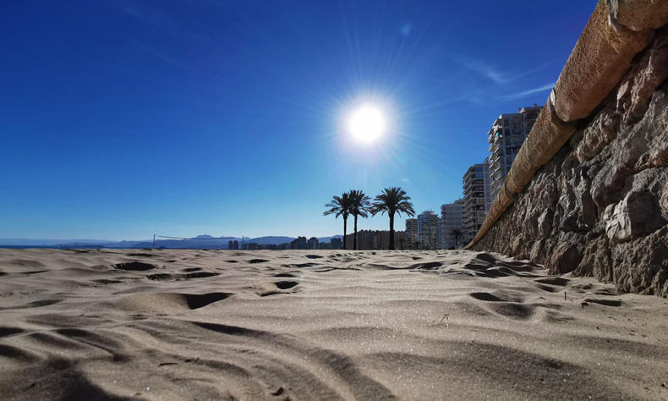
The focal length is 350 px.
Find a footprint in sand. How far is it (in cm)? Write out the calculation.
Position in the image: (134, 266)
Opposite edges: (113, 266), (155, 266)
Size in the image = 155 - 113 = 42 px
True size ≈ 25.0 cm
Depth = focal length * true size / size in the image = 350 * 25.0 / 42 = 208.3 cm
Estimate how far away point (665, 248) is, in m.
1.62
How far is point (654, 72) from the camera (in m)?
1.67
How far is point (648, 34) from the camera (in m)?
1.68
